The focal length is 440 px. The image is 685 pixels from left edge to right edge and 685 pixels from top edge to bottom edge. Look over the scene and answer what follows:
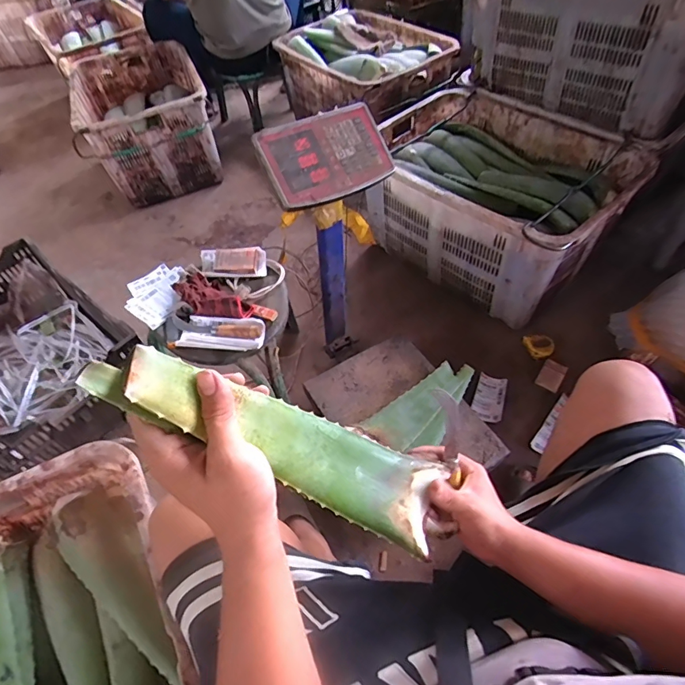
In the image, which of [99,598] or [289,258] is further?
[289,258]

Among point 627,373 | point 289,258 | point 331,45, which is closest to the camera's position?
point 627,373

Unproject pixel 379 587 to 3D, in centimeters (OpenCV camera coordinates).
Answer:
(4.3, 28.5, 51.2)

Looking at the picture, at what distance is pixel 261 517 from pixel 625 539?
48.2cm

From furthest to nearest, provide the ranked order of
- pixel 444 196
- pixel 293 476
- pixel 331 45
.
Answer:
pixel 331 45 > pixel 444 196 > pixel 293 476

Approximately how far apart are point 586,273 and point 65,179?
2.248 m

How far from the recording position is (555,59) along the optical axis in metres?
1.298

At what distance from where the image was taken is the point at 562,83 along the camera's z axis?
1.363 meters

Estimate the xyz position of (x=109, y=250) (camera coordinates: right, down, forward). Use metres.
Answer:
(-0.907, -0.359, 1.708)

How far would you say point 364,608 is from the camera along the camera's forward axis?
0.480m

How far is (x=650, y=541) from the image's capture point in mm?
529

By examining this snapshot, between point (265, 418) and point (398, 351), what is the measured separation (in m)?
0.830

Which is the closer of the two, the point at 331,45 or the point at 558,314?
the point at 558,314

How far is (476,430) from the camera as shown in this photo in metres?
1.008

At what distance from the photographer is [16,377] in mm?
1222

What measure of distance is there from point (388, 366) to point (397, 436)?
0.235 metres

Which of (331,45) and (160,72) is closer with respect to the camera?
(331,45)

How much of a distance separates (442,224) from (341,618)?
1.004 meters

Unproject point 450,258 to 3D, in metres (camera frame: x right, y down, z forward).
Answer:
(0.314, -0.246, 1.280)

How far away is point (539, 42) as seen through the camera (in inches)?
50.23

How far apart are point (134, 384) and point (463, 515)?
360 mm

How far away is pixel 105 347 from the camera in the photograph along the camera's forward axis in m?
1.283

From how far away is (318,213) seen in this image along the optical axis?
2.857ft
